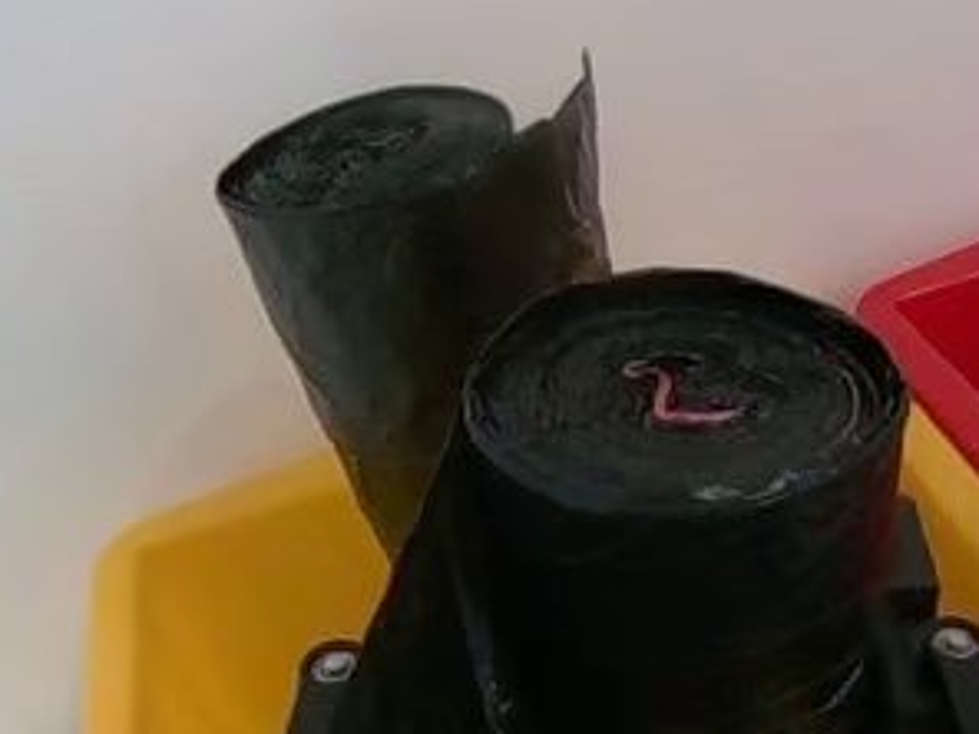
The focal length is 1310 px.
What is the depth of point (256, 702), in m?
0.303
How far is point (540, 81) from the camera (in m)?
0.278
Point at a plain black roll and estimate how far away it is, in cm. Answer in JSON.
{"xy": [388, 256], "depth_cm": 19.8}
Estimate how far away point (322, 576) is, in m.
0.298
